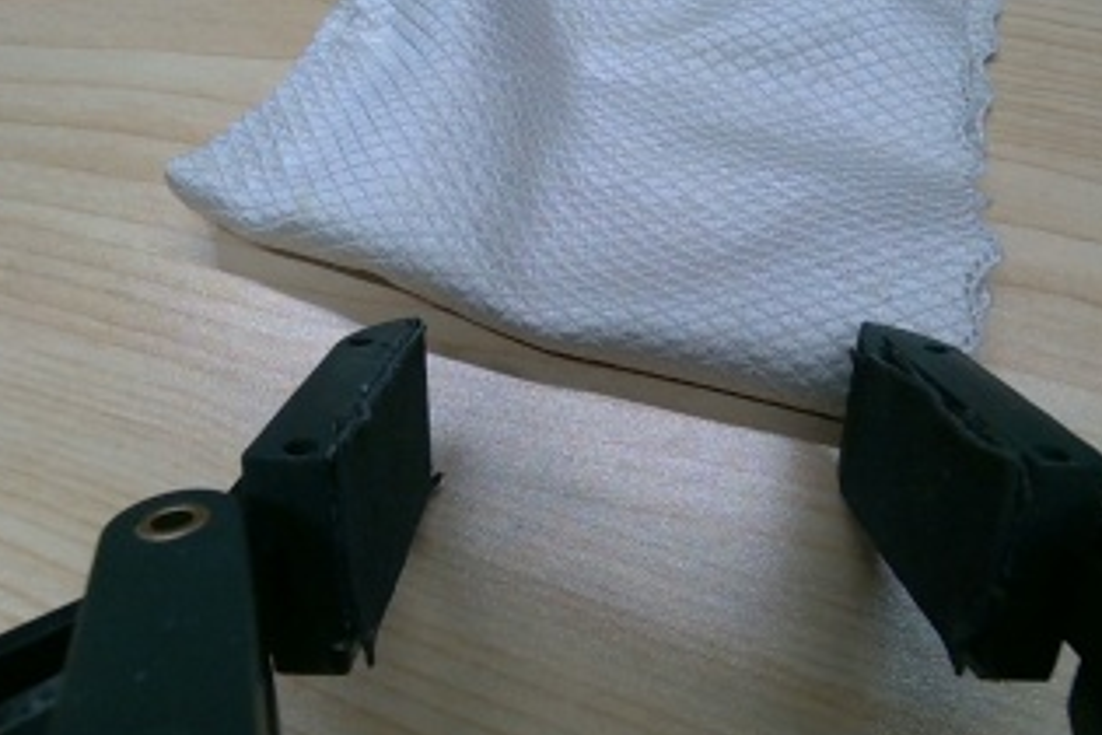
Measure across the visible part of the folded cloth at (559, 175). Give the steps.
Actual size ≈ 13.4 cm
Edge pixels: (169, 175), (981, 175)
Size in the image = 981 − 169 = 812 px
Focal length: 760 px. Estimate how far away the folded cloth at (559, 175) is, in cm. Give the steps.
Distance from the camera = focal length × actual size / size in the image = 760 × 13.4 / 812 = 12.5 cm
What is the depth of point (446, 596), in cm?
9.8
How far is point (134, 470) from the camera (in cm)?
10.6
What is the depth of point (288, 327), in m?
0.12
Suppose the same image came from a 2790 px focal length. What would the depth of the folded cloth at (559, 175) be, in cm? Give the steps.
Distance from the camera = focal length × actual size / size in the image = 2790 × 13.4 / 812 = 46.0 cm
